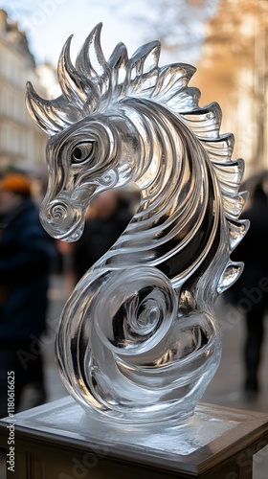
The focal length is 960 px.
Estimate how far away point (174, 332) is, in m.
2.186
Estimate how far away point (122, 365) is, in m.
2.167
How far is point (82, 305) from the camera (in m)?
2.180
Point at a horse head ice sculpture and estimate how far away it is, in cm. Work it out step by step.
Position in the image: (165, 239)
Endpoints: (122, 44), (153, 421)
Span in the image = √((153 − 122)² + (421 − 44)²) = 378 px
Actual span ≈ 86.0 cm
Depth = focal length × actual span / span in the image = 960 × 86.0 / 378 = 218.4 cm
